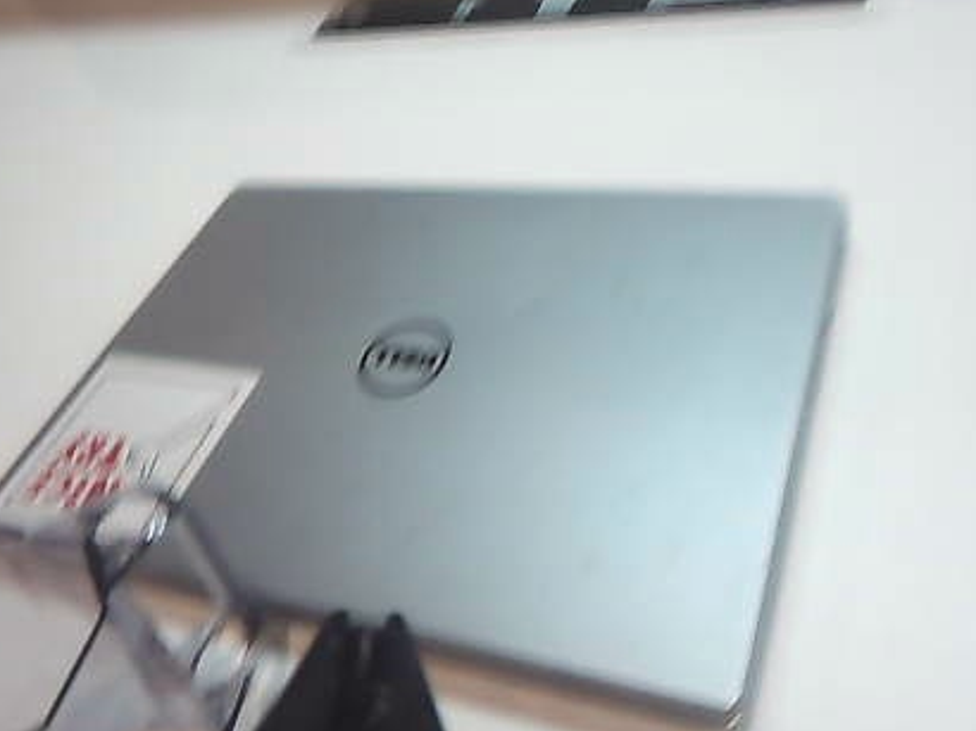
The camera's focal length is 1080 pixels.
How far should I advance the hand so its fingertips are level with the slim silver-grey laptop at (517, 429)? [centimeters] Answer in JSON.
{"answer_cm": 24.4}
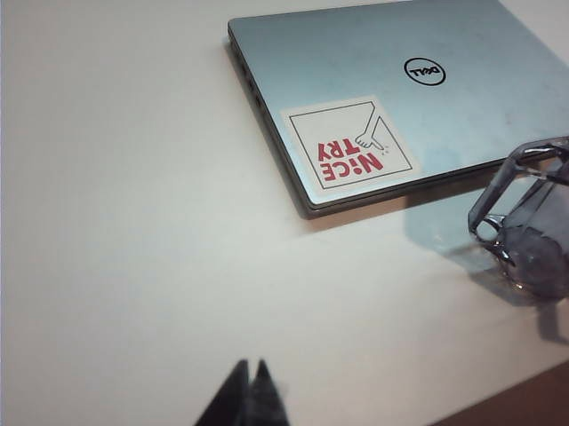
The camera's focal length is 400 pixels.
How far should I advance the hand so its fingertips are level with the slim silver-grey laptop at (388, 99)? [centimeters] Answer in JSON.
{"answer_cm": 29.6}
